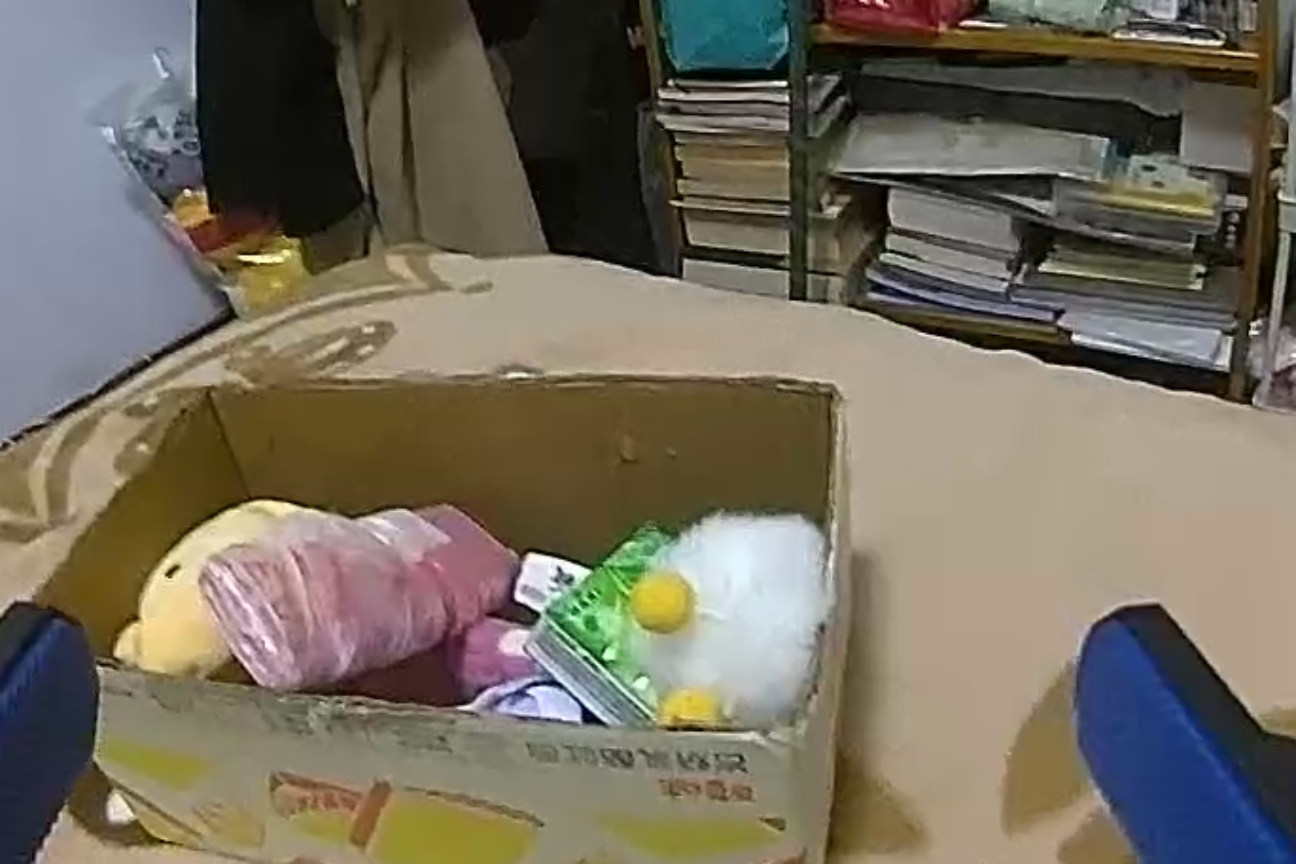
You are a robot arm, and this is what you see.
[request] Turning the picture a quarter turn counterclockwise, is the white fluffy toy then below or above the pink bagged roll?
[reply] above
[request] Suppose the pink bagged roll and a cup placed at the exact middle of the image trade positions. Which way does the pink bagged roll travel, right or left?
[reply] right
